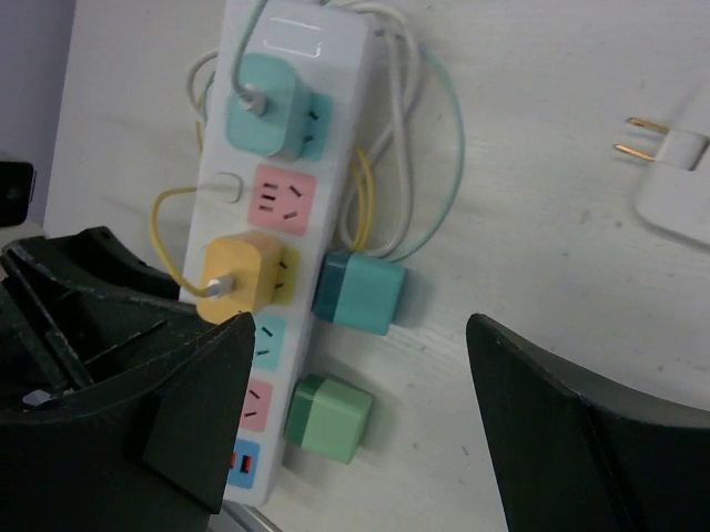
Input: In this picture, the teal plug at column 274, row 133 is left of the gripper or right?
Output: Left
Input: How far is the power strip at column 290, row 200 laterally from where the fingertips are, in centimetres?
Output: Left by 3.9cm
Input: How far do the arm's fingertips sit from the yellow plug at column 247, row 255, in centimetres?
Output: 7.9cm
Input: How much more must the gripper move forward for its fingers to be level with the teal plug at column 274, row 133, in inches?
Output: 3.5in
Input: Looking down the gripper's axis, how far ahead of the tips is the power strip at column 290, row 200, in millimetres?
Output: 101mm
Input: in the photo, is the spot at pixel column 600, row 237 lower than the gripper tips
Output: No
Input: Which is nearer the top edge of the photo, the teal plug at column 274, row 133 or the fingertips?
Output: The teal plug at column 274, row 133
